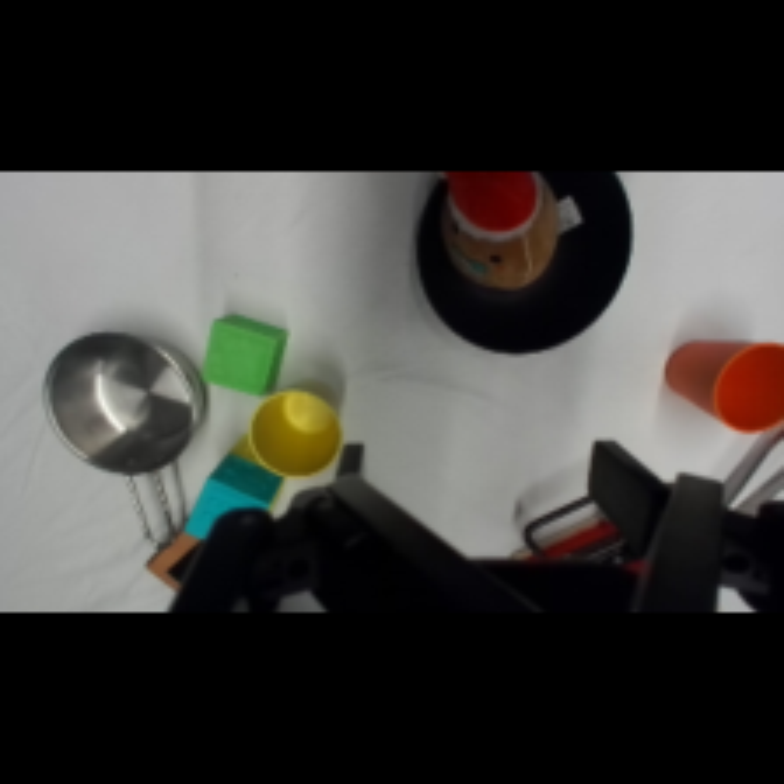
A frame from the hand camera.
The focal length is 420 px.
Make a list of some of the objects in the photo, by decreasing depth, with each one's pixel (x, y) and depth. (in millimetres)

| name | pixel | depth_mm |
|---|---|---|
| metal tongs | [761, 449] | 465 |
| brown block | [169, 565] | 444 |
| yellow cup | [295, 435] | 438 |
| metal pan | [127, 407] | 432 |
| orange cup | [740, 386] | 413 |
| black bowl | [586, 274] | 390 |
| green block | [243, 355] | 381 |
| teal block | [236, 484] | 363 |
| gingerbread plush toy | [502, 229] | 300 |

